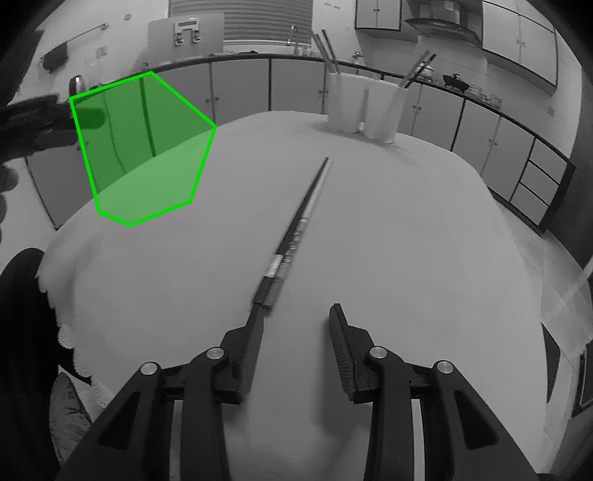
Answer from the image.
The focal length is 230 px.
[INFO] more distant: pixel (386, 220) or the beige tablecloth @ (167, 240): pixel (386, 220)
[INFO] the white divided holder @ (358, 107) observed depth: 36.2 centimeters
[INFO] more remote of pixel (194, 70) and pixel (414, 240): pixel (194, 70)
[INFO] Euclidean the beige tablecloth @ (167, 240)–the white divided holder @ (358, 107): 40.1 centimeters
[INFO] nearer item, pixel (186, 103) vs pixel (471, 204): pixel (471, 204)
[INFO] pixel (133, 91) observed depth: 79.6 centimeters
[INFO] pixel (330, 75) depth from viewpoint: 33.3 centimeters
